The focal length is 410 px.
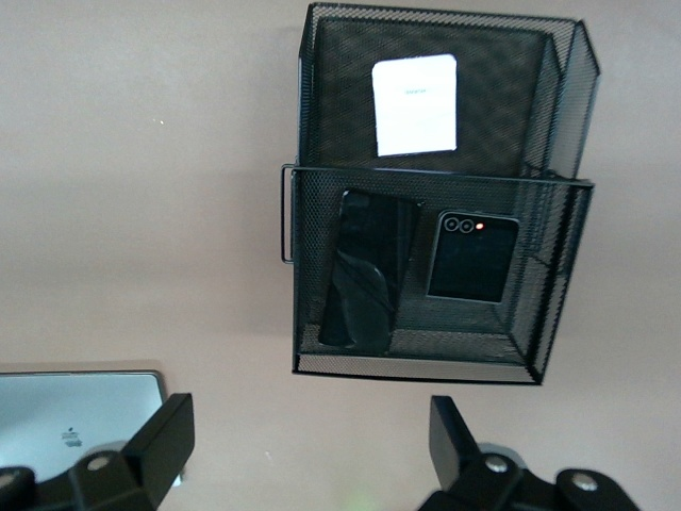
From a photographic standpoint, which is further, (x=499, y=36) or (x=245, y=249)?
(x=245, y=249)

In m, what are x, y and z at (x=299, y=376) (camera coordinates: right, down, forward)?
(-0.062, 0.168, 0.581)

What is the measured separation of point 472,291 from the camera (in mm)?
381

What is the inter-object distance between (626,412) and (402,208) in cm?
50.4

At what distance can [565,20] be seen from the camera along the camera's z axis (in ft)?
1.20

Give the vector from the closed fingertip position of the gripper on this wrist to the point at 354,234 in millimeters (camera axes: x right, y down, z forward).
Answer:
(21, -80, 203)

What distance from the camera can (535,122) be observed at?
1.475ft

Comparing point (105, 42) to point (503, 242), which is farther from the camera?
point (105, 42)

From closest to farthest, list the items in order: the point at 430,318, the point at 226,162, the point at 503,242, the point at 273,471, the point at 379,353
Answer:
1. the point at 503,242
2. the point at 379,353
3. the point at 226,162
4. the point at 430,318
5. the point at 273,471

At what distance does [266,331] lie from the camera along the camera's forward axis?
0.56 metres

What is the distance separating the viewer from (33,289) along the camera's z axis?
543mm

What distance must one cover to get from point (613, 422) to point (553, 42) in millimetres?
526

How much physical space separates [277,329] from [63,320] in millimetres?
295

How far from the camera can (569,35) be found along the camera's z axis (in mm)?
375

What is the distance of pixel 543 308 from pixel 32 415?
72.0cm

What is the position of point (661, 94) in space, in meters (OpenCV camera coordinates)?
(0.348, -0.178, 0.446)

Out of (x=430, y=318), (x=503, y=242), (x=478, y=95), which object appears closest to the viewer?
(x=503, y=242)

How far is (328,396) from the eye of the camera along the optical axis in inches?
23.28

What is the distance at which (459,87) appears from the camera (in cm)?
44.8

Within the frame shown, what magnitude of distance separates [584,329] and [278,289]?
411 mm

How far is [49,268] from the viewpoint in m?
0.53

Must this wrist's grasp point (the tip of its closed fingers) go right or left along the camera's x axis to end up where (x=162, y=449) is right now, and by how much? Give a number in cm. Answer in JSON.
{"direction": "left", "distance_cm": 4.4}

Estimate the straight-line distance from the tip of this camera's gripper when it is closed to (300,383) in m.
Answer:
0.44

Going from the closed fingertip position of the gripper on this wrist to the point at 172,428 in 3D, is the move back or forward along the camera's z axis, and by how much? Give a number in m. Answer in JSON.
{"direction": "back", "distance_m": 0.032}

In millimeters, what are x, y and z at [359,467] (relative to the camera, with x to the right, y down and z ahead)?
(25, 327, 635)

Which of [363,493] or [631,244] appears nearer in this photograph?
[631,244]

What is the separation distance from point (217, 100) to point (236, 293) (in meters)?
0.24
